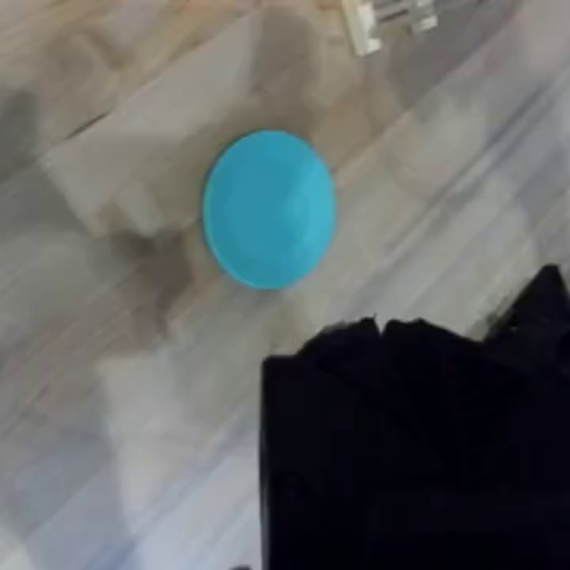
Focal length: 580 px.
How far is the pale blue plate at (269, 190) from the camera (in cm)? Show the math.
Real size: about 11.5 cm
Edges: (269, 132), (269, 288)
Size in pixels = 288 - 132 = 156 px
Depth = focal length * real size / size in pixels = 580 * 11.5 / 156 = 42.8 cm
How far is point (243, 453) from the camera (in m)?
0.446
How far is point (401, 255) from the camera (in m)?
0.511
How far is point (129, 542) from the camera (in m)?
0.404
